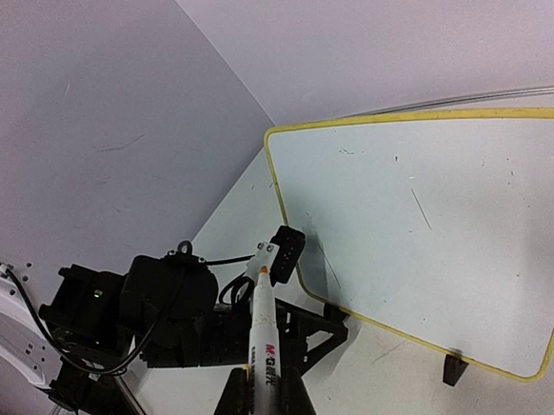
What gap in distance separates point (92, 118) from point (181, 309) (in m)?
0.59

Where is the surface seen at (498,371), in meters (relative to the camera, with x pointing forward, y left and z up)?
(0.214, -0.193, -0.140)

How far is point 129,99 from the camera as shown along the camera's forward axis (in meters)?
0.68

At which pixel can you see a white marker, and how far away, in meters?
(265, 341), 0.101 meters

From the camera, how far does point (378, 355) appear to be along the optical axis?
317mm

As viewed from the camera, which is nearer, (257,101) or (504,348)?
(504,348)

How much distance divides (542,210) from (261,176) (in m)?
0.67

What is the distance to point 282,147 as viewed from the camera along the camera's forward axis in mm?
331

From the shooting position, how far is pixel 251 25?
0.70 meters

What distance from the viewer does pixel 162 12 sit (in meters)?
0.71

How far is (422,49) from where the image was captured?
21.52 inches

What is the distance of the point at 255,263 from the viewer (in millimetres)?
318

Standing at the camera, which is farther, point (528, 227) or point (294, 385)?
point (528, 227)

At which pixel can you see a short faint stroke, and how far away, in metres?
[421,209], 0.230 metres

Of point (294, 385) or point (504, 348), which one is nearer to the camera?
point (294, 385)

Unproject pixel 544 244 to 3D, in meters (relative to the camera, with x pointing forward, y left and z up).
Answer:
(0.158, -0.168, -0.022)

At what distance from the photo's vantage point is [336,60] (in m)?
0.68

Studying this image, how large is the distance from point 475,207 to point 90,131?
2.320 feet

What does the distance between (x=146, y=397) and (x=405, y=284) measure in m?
0.47
